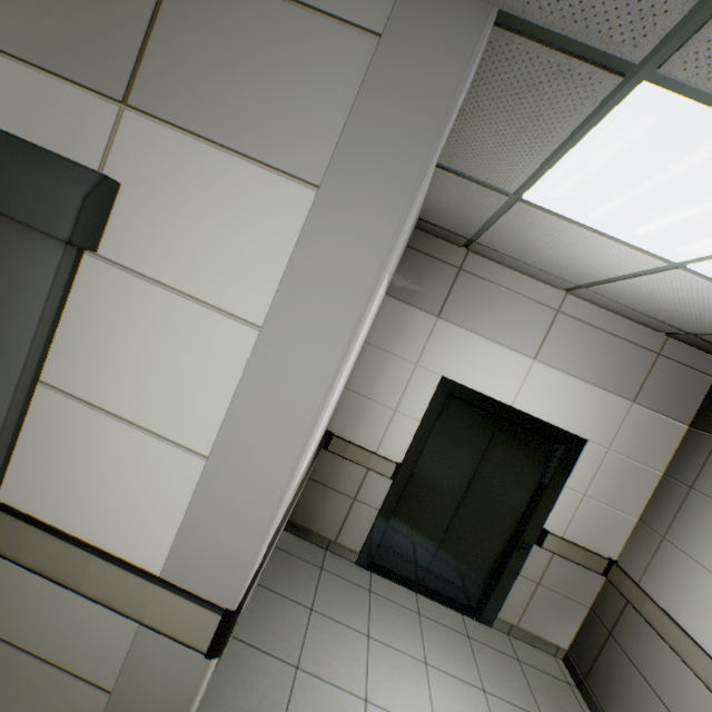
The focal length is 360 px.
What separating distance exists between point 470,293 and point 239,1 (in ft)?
8.99

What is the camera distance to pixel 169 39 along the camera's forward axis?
117 cm

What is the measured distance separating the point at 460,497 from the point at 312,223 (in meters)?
3.35

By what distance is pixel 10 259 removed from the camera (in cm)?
117

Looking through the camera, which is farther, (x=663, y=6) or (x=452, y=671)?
(x=452, y=671)

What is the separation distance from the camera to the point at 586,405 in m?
3.39

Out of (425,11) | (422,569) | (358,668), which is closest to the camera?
(425,11)

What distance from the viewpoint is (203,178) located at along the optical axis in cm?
119

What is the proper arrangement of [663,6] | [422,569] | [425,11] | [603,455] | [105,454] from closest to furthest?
[663,6], [425,11], [105,454], [603,455], [422,569]

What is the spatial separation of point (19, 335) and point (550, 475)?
13.0ft

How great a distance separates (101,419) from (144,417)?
0.16m

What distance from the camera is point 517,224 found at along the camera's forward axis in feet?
7.84

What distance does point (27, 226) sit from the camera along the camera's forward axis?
3.65ft

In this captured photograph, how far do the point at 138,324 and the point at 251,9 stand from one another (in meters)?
1.09

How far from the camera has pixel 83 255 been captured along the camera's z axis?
4.06 ft

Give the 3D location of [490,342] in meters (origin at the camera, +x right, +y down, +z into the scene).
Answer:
(1.29, -0.13, 3.41)

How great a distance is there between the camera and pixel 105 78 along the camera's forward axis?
1188mm

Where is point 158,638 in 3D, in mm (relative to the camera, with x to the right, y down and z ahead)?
(-715, 1021, 1289)

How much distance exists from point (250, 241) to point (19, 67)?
3.24 ft

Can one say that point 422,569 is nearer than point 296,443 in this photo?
No

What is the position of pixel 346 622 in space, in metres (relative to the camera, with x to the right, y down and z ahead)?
(-0.08, 2.16, 2.89)

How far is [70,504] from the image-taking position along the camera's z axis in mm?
1305

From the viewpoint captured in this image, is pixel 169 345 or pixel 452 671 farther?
pixel 452 671
